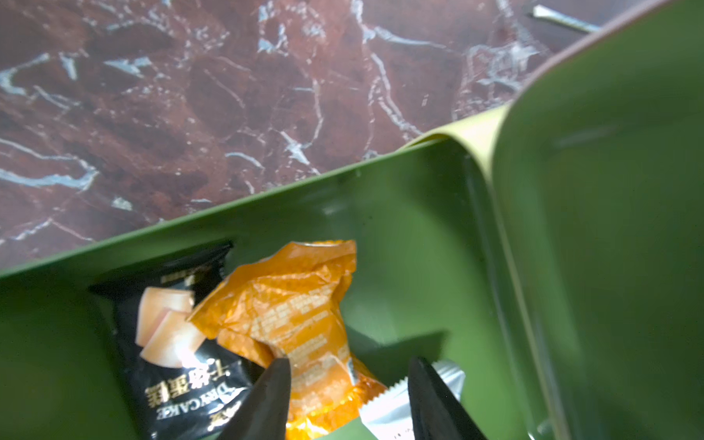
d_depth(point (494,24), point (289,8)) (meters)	0.04
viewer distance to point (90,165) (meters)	0.11
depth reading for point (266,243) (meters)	0.12
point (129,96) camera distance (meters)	0.12
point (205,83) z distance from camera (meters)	0.12
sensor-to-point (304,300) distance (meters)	0.10
